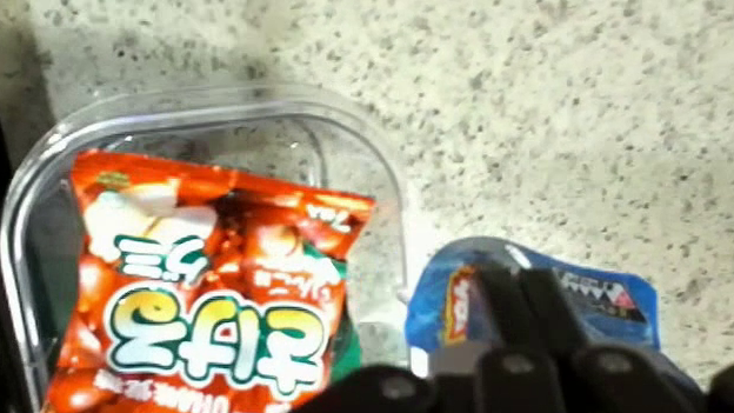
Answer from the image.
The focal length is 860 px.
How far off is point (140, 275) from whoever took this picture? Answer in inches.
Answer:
10.8
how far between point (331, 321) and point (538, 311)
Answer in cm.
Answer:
14.9
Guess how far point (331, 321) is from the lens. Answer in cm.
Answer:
29.0
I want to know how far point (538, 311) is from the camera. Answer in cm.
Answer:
14.9
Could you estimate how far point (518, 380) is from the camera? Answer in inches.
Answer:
4.9
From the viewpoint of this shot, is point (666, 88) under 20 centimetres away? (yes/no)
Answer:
No
